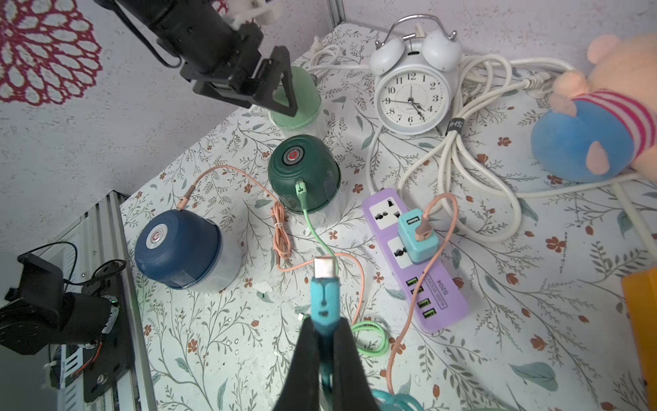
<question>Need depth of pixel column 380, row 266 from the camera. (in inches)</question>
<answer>11.6 inches</answer>
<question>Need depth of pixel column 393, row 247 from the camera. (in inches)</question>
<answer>10.6 inches</answer>
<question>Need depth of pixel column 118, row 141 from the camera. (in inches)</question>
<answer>20.4 inches</answer>
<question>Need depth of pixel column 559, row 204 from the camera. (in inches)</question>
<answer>10.5 inches</answer>
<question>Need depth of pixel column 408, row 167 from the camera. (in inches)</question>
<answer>13.7 inches</answer>
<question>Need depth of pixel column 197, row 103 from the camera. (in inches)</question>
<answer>22.7 inches</answer>
